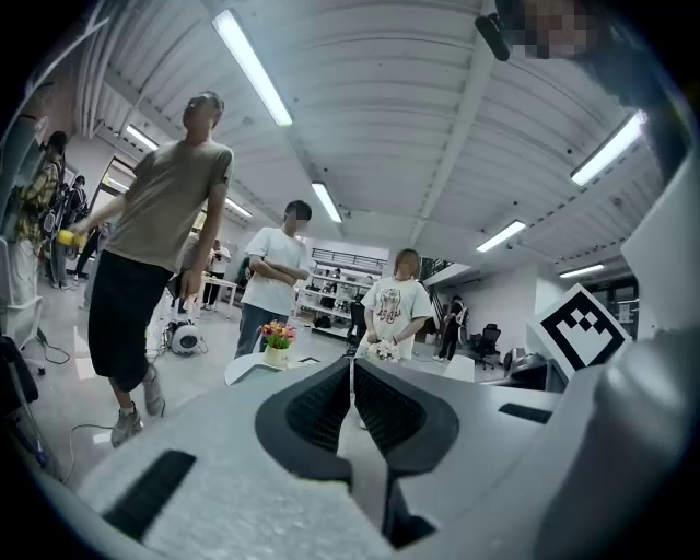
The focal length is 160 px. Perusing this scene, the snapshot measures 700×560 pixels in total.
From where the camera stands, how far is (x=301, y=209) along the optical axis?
3.850 feet

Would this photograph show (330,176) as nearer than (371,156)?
No

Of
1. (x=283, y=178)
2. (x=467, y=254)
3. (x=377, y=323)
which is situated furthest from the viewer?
(x=467, y=254)

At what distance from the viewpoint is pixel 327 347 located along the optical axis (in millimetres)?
3023

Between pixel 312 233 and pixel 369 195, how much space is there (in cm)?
236.0

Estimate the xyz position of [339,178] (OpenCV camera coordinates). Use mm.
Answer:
(-179, -1677, 2511)

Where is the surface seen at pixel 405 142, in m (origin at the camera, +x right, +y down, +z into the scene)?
(0.645, -1.605, 1.566)

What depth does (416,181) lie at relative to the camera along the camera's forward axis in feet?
7.060

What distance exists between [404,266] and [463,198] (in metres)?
1.985

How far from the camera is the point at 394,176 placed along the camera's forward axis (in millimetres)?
2194

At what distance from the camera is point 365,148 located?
178.8 cm

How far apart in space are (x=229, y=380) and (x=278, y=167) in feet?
10.223

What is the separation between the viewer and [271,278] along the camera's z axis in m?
1.052

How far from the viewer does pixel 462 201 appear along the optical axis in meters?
2.232

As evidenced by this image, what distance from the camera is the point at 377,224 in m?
3.828

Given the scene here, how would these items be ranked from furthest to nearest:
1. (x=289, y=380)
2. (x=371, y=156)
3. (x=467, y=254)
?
(x=467, y=254), (x=371, y=156), (x=289, y=380)

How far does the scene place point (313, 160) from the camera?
215.0 centimetres

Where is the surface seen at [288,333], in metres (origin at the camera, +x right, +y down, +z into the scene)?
(-0.272, 0.237, 0.679)

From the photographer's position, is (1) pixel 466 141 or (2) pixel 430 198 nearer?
(1) pixel 466 141

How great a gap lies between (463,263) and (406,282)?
4.240 meters

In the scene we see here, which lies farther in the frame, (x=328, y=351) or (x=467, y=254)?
(x=467, y=254)

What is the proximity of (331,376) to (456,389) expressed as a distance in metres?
0.063

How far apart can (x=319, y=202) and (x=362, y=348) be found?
10.269 feet
